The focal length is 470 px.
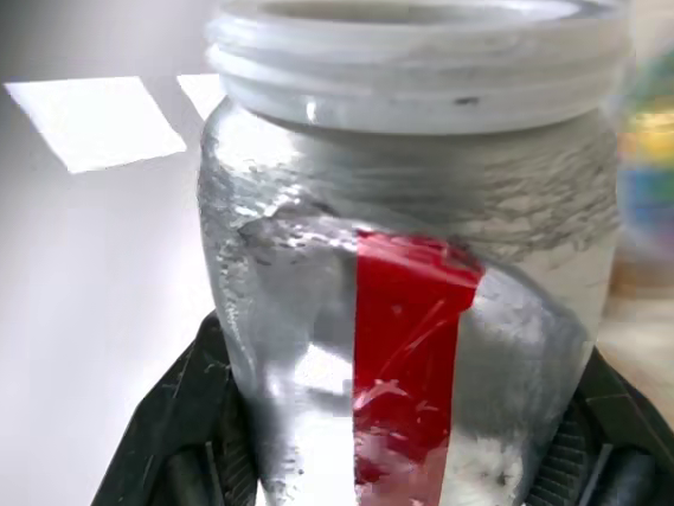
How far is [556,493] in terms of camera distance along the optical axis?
66 millimetres

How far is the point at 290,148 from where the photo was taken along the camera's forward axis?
55mm

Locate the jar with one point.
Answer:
[410, 289]

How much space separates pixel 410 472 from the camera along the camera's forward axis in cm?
6.1

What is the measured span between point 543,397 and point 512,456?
0.01 metres

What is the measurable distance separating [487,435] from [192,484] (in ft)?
0.13

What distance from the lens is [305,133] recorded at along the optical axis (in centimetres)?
5.5

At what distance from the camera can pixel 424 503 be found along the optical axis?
0.210 ft

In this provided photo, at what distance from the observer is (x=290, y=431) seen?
0.206ft

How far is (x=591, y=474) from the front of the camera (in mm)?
60

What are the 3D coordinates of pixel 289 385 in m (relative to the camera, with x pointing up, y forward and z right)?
(-0.017, 0.060, -0.006)

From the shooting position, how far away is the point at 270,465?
0.07m

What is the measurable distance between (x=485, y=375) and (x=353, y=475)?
2.3 centimetres

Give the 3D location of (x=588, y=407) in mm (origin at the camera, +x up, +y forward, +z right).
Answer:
(-21, 63, 34)
